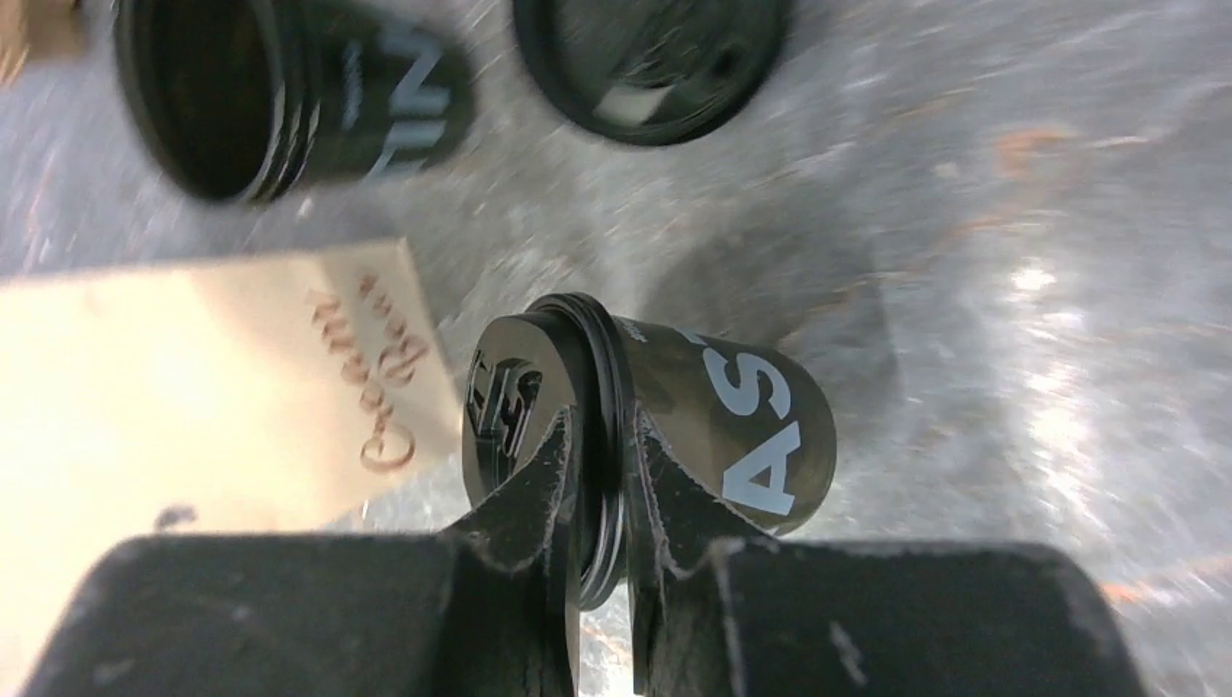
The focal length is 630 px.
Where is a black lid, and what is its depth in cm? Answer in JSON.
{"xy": [648, 68], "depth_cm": 20.9}
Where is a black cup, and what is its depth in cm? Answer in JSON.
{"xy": [292, 93], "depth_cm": 18.3}
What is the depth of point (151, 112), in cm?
22.0
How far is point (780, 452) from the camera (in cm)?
18.9
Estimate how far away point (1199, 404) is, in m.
0.183
